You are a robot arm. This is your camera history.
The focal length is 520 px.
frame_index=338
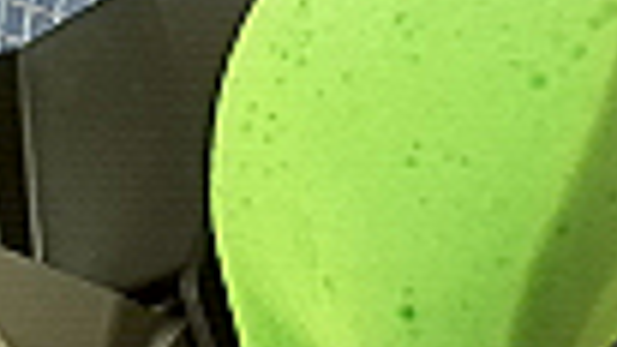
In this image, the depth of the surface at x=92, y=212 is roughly 425 millimetres.
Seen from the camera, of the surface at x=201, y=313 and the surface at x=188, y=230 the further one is the surface at x=188, y=230.
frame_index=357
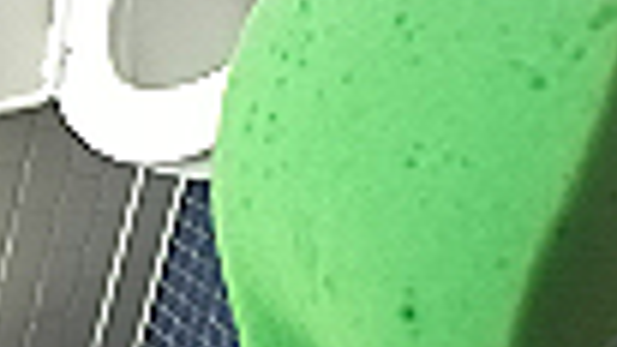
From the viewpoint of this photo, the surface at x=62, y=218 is 1060 millimetres away.
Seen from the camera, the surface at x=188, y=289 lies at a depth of 1179 millimetres.
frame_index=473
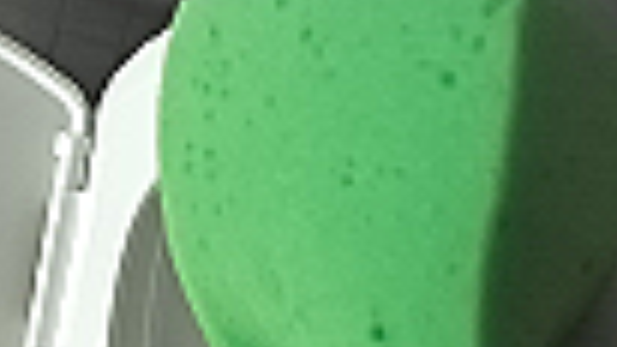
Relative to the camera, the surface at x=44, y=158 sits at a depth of 389 millimetres.
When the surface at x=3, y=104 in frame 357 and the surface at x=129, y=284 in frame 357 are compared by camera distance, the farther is the surface at x=129, y=284 in frame 357.
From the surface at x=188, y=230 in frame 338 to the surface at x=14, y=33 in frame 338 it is 569 millimetres.
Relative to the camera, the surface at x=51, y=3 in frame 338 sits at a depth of 750 millimetres.
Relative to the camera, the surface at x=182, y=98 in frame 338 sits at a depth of 398 millimetres.
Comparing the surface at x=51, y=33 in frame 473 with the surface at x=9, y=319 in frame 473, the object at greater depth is the surface at x=51, y=33 in frame 473.
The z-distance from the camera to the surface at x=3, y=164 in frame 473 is 380 millimetres.
